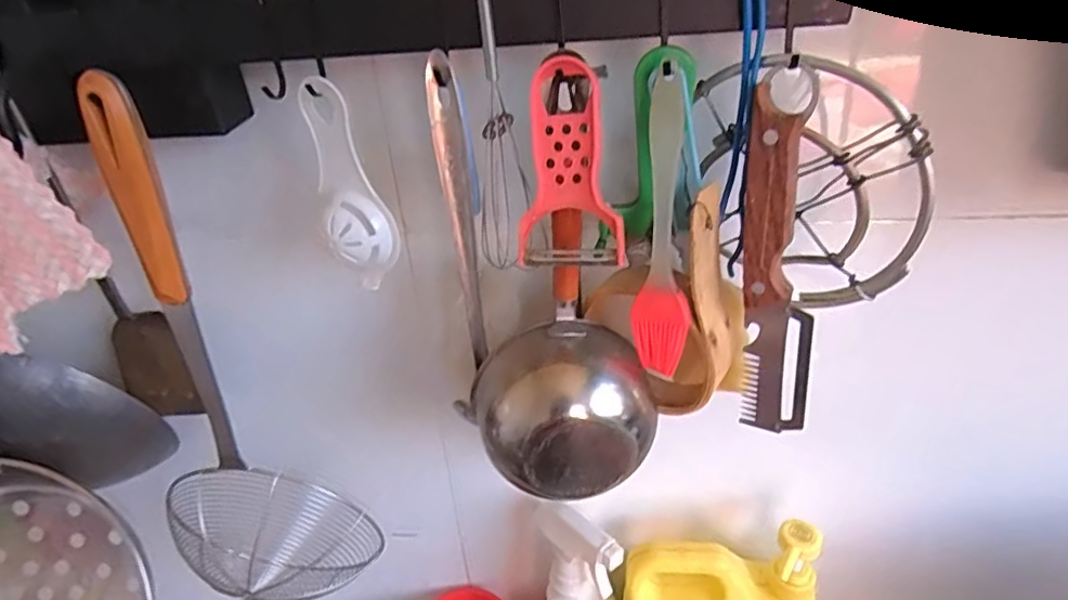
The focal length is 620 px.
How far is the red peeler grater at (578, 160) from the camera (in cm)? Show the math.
Opposite edges: (549, 56), (624, 265)
Physical size parallel to the image plane ≈ 10.9 cm
Size in pixels = √((624 - 549)² + (265 - 56)²) = 222 px
Depth = focal length × physical size / size in pixels = 620 × 10.9 / 222 = 30.4 cm
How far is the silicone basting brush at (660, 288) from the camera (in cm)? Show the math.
Opposite edges: (664, 60), (664, 379)
Physical size parallel to the image plane ≈ 16.5 cm
Size in pixels = 379 - 60 = 319 px
Depth = focal length × physical size / size in pixels = 620 × 16.5 / 319 = 32.1 cm
